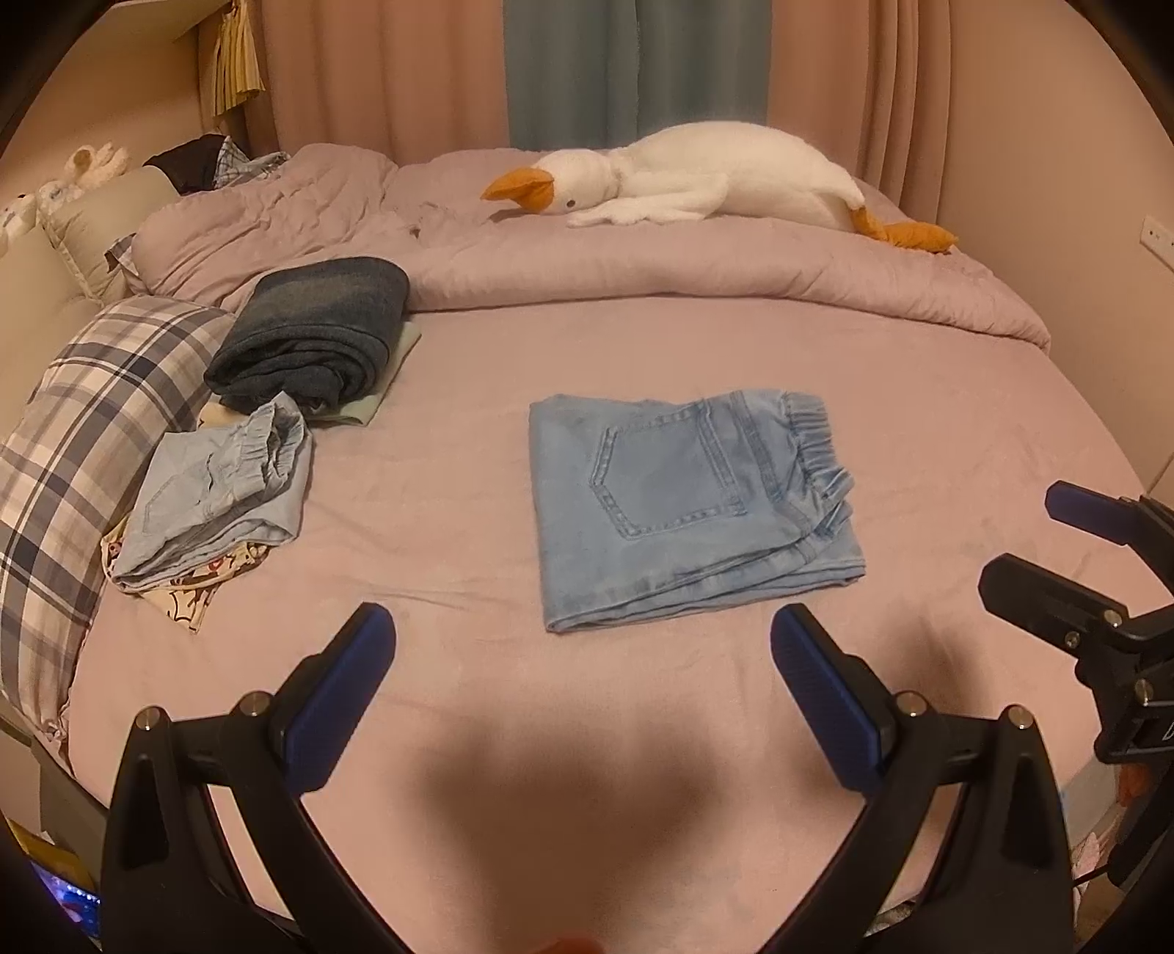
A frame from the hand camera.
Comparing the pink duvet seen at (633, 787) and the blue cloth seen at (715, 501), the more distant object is the blue cloth.
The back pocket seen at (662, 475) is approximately 9.5 cm in width.
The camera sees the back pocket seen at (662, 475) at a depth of 31.4 cm.
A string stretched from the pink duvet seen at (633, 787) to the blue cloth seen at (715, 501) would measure 18.7 cm.
